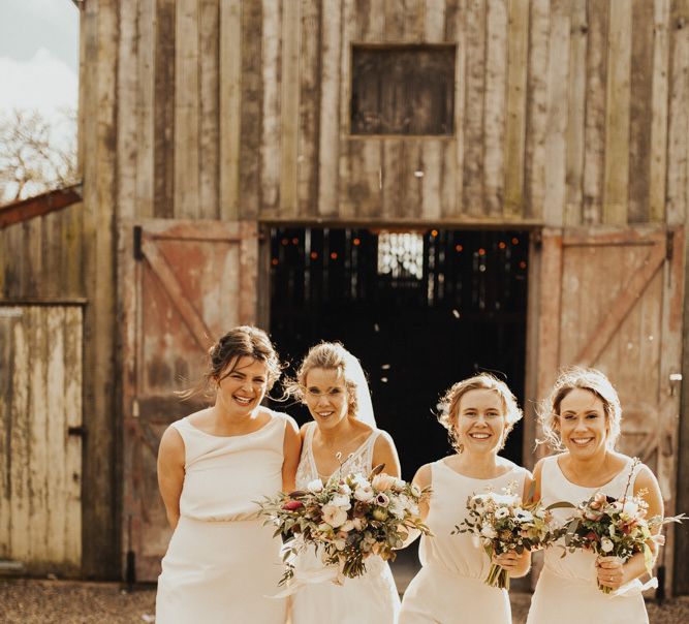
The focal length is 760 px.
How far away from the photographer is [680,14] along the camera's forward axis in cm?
599

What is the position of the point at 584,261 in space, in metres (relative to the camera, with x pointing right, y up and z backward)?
(1.93, 0.40, -6.08)

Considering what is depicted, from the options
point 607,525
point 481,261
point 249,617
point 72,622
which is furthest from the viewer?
point 481,261

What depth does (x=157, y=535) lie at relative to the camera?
244 inches

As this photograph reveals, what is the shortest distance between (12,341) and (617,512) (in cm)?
507

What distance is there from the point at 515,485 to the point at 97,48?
5.01 m

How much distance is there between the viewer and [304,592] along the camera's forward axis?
3514mm

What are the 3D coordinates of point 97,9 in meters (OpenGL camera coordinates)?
(-2.04, 2.50, -6.25)

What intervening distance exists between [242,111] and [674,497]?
15.2 feet

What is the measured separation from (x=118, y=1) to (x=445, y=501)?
4.92 meters

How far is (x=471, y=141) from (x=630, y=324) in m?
1.95

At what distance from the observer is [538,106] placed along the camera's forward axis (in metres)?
6.04

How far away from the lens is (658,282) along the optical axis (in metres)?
6.04

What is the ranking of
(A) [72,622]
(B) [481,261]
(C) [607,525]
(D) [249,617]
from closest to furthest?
(C) [607,525]
(D) [249,617]
(A) [72,622]
(B) [481,261]

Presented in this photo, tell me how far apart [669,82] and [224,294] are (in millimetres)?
3942

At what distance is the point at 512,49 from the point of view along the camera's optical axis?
602 centimetres

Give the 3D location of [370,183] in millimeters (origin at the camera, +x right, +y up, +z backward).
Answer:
(209, 1040, -6117)

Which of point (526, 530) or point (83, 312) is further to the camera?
point (83, 312)

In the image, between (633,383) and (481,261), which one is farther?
(481,261)

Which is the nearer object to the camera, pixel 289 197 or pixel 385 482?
pixel 385 482

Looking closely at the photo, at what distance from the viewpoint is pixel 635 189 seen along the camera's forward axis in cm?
604

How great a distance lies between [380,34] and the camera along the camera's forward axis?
6047 millimetres

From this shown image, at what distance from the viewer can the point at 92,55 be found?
6.32 meters
